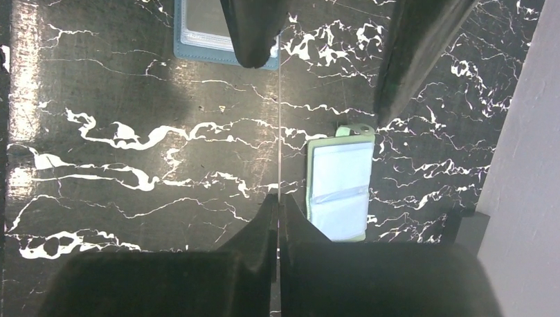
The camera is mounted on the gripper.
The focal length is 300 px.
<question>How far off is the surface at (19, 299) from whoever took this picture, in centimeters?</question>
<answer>Approx. 26.0cm.</answer>
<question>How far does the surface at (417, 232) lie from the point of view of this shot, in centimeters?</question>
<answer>Approx. 51.0cm.</answer>
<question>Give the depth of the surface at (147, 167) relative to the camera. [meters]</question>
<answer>Approx. 0.282m.</answer>
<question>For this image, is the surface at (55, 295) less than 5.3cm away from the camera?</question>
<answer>Yep.</answer>
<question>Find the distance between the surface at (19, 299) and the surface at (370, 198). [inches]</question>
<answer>Approx. 15.9in.</answer>
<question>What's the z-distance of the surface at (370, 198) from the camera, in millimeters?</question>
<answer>Approx. 434mm.</answer>
